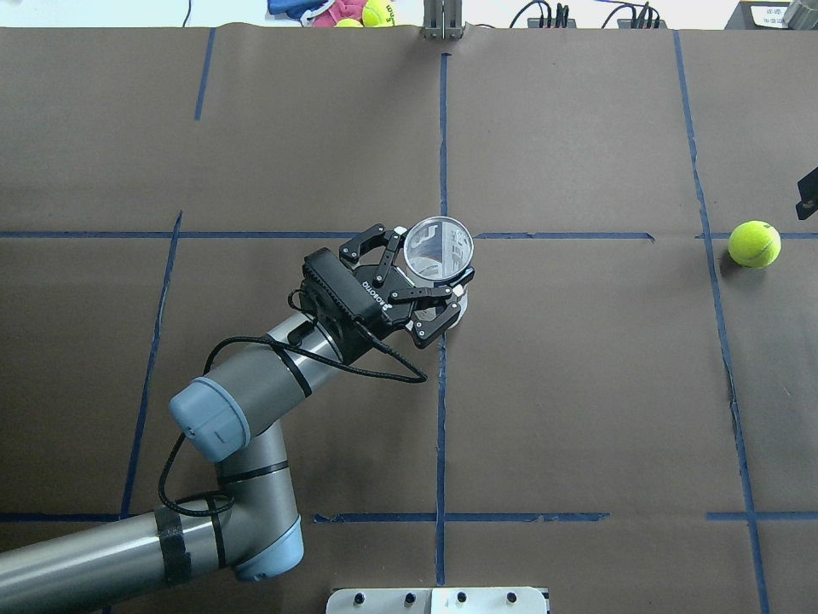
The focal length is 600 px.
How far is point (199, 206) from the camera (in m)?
0.904
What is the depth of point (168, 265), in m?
0.872
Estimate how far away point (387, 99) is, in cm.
98.7
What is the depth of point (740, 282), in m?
0.872
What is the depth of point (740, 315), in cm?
85.4
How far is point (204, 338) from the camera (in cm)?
83.6
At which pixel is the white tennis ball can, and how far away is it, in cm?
(438, 247), 74.5 cm
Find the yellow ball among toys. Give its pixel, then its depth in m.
(376, 14), 1.116 m
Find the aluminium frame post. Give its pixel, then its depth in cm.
(441, 18), 99.0 cm
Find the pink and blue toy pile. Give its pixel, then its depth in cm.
(311, 14), 116.4 cm
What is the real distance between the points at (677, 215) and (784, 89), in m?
0.312
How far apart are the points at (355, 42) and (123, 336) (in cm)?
60.9
